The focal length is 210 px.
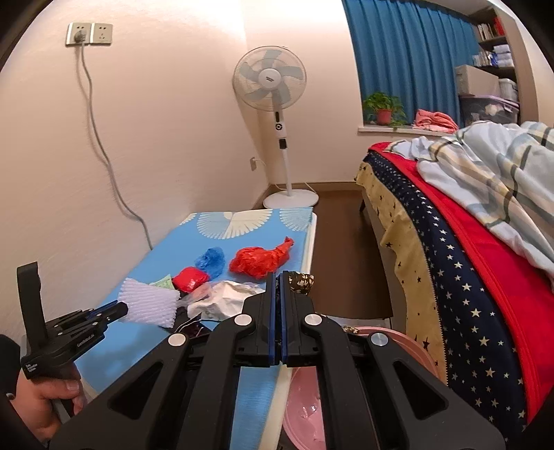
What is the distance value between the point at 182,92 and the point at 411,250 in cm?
91.8

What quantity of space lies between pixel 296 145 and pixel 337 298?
45.88 inches

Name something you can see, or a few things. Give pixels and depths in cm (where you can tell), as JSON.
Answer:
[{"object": "pink bin", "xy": [409, 343], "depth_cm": 26.9}, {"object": "dark patterned bag", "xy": [302, 282]}]

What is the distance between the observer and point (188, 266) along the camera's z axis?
0.495 meters

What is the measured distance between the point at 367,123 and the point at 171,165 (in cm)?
149.6

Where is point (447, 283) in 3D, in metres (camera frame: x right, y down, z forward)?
(0.237, 0.077, 0.217)

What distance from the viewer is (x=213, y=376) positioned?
5.0 centimetres

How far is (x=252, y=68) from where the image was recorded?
98.7 centimetres

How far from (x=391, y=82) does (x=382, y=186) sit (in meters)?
1.717

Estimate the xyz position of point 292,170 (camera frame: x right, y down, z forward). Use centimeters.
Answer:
(12.3, -44.3, 162.5)

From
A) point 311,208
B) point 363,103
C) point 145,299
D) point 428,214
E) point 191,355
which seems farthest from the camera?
point 363,103

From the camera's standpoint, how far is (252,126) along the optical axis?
4.540 feet

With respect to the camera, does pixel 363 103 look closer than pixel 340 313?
No

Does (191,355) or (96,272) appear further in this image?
(96,272)

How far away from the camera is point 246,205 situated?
4.307ft

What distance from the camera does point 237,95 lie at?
1115mm

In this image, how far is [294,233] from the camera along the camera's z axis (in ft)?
1.796

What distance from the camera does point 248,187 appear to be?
4.345 feet
